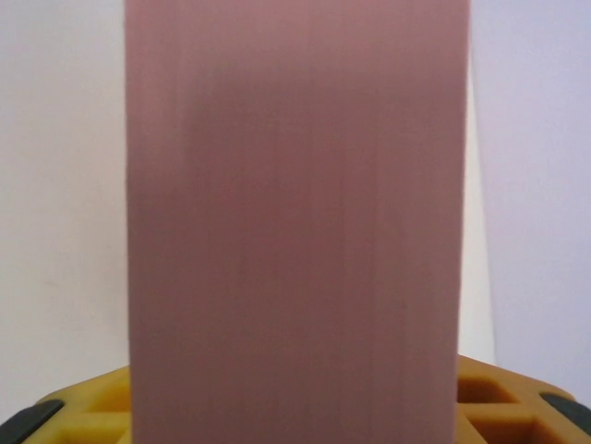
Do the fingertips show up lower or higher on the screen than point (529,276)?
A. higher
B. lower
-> B
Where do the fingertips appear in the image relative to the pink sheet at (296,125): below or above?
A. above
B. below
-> B
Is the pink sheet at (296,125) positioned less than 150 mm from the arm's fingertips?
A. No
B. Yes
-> B
